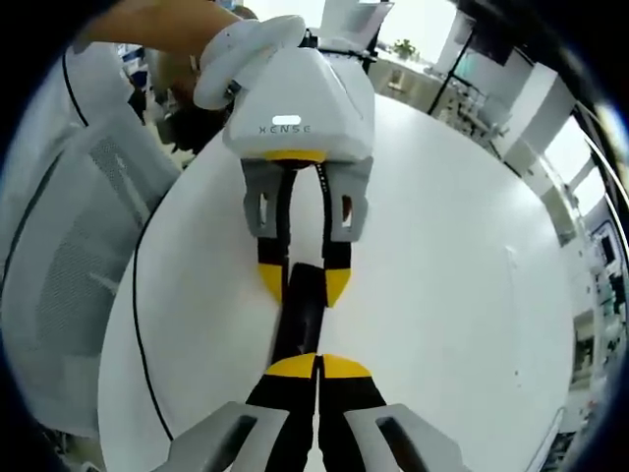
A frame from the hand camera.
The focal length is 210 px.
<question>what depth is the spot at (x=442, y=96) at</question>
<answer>121 centimeters.</answer>
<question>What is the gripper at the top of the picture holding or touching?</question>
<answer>It has a dark, elongated object between its fingertips.</answer>
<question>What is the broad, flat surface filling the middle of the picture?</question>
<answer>It is a white table.</answer>
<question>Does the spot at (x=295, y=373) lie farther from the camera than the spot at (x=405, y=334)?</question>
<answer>Nope.</answer>
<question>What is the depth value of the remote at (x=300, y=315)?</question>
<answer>18 centimeters.</answer>
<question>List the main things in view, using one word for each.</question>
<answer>grippers, table, cable, glove, plant</answer>
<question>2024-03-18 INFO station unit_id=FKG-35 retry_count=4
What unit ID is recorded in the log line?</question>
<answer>FKG-35</answer>
